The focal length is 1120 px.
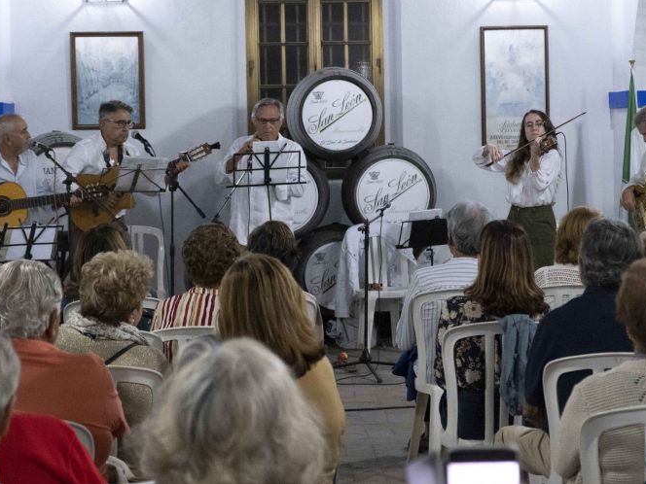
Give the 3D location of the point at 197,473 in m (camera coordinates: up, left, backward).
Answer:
(-0.28, 0.15, -1.35)

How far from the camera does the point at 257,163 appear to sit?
747 cm

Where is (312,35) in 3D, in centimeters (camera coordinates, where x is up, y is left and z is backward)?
(162, 8, -882)

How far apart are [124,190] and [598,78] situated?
12.9 feet

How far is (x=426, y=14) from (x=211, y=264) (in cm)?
518

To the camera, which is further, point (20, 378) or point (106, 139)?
point (106, 139)

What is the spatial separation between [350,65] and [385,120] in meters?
0.51

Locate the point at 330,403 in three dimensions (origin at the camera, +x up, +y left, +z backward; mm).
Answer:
(-405, -18, -2805)

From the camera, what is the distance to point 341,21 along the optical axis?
8866mm

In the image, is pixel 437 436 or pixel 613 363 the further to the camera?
pixel 437 436

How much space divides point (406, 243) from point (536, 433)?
429cm

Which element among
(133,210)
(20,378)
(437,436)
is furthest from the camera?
(133,210)

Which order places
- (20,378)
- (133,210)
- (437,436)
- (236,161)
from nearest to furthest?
1. (20,378)
2. (437,436)
3. (236,161)
4. (133,210)

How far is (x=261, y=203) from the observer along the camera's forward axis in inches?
306

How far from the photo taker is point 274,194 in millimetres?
7646

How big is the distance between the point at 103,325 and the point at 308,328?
74 cm

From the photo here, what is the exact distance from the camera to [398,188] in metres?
8.16

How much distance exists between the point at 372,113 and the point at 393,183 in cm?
53

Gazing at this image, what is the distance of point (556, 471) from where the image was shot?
2720mm

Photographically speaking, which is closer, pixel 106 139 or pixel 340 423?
pixel 340 423

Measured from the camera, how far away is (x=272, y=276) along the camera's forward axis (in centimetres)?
273

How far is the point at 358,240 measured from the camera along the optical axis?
25.9 ft

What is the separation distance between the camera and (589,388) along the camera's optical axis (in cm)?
257
